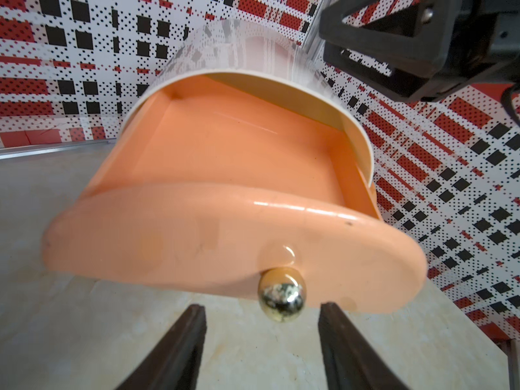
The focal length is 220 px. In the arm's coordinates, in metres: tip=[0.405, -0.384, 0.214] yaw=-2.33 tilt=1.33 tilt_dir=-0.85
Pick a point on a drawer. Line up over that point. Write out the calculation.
Drawer: pixel (232, 236)
Spot straight below the gripper: (260, 316)
Offset right in the image ≈ -0.022 m
Offset up in the image ≈ 0.014 m
Image right, in the arm's axes = (cos(yaw), sin(yaw)) = (cos(-2.33), sin(-2.33)) = (-0.688, -0.725)
Image up, in the arm's axes = (-sin(yaw), cos(yaw)) = (0.725, -0.688)
Move = offset right × image right + offset up × image up = -0.022 × (-0.688, -0.725) + 0.014 × (0.725, -0.688) = (0.025, 0.006) m
Goal = tip + move = (0.405, -0.384) + (0.025, 0.006) = (0.430, -0.378) m
Distance to move = √(0.025² + 0.006²) = 0.026 m
Already lined up (within 0.02 m)? 0.026 ≥ 0.02, so no
